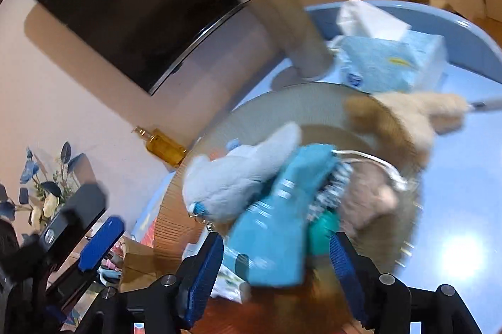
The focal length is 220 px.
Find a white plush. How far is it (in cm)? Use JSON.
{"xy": [226, 184], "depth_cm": 18.5}
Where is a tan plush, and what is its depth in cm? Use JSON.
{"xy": [425, 115], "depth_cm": 16.5}
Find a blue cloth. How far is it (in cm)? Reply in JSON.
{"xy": [269, 232], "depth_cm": 16.5}
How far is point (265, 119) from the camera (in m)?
0.294
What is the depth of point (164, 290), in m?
0.066
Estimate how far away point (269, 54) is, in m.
0.471
